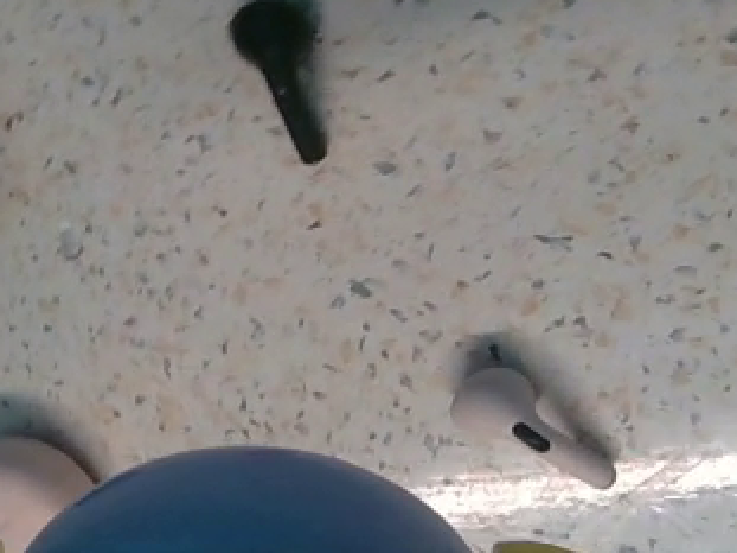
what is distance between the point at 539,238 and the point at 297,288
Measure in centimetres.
5.2 cm.
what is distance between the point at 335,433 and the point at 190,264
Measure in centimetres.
4.9 cm.
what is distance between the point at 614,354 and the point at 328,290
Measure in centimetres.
5.7 cm.
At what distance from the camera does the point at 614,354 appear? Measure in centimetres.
18.1 cm.
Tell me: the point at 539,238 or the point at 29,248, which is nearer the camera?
The point at 539,238.
